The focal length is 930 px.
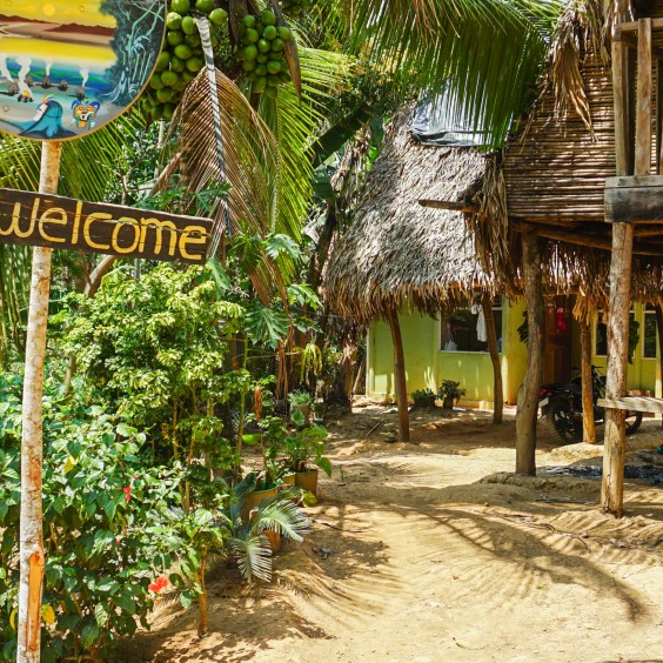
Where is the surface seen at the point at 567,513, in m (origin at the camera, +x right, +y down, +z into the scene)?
(1.70, 1.31, 6.69)

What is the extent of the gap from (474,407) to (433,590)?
9.98 m

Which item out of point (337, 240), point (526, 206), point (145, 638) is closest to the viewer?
point (145, 638)

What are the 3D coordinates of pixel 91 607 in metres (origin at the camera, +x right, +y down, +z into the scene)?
(-0.99, 1.14, 3.89)

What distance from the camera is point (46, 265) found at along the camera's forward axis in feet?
10.6

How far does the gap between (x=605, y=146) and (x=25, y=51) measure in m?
5.04

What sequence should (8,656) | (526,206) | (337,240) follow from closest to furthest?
(8,656)
(526,206)
(337,240)

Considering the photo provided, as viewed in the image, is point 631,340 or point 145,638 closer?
point 145,638

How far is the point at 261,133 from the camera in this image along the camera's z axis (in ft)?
16.7

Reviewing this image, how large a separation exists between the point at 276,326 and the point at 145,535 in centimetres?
133

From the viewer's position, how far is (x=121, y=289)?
456 cm

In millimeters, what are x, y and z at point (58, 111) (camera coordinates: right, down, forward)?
(-918, -741, 3127)

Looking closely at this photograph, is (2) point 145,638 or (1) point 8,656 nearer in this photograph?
(1) point 8,656

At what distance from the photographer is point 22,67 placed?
3.05 m

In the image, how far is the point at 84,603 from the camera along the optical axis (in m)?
3.89

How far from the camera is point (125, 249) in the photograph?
312 cm

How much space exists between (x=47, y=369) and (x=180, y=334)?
2.22ft

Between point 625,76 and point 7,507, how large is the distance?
5.13 m

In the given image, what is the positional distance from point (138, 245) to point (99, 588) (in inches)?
57.0

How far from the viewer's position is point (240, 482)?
17.8 ft

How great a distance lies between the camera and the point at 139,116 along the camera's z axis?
6181mm

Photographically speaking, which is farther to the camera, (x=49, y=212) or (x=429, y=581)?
(x=429, y=581)

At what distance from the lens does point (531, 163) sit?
7.36 meters
